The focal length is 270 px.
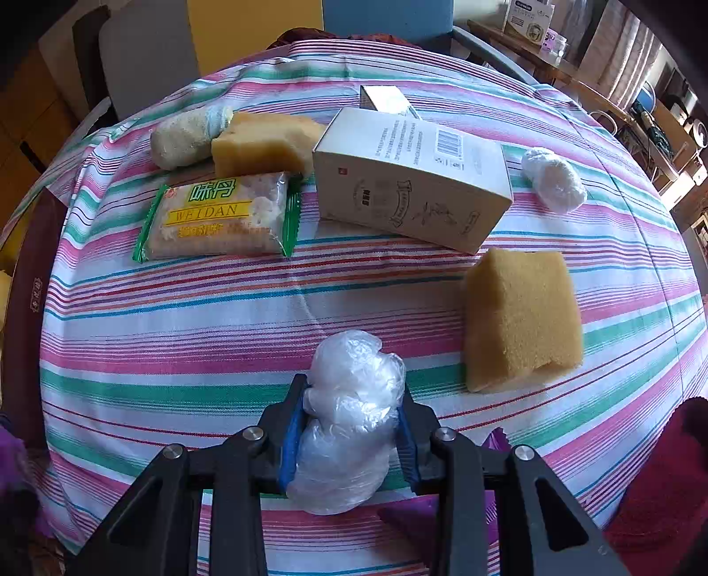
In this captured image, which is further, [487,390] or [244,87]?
[244,87]

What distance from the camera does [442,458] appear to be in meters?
0.07

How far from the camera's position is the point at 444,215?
0.13 metres

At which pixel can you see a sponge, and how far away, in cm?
[265, 144], 13.7 cm

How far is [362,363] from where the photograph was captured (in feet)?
0.32

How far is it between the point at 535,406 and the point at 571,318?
5.2 cm

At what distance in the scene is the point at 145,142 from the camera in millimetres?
197

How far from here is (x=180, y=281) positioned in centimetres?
14.1

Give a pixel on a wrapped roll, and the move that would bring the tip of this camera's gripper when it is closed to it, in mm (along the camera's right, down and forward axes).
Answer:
(187,137), offset (-121, -164, 17)

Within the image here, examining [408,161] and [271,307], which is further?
[271,307]

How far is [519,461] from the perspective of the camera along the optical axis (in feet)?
0.20

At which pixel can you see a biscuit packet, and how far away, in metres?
(219,220), 0.134 metres

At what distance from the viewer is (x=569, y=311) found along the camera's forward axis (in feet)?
0.32

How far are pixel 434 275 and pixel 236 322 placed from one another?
0.357 feet

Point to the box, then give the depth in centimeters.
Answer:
[412,176], 11.1 centimeters

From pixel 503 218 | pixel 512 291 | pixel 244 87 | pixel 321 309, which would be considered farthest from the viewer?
pixel 244 87

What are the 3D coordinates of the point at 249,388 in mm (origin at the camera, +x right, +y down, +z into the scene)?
(-48, 38, 122)

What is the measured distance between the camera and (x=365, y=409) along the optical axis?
9.1cm

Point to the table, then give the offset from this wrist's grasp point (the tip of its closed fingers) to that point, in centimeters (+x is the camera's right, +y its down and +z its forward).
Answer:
(185, 319), offset (-9.3, -3.1, 0.4)

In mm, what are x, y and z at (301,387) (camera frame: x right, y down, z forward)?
(-19, 32, 105)

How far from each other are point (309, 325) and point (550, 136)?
0.34m

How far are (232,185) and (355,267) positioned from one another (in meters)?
0.09
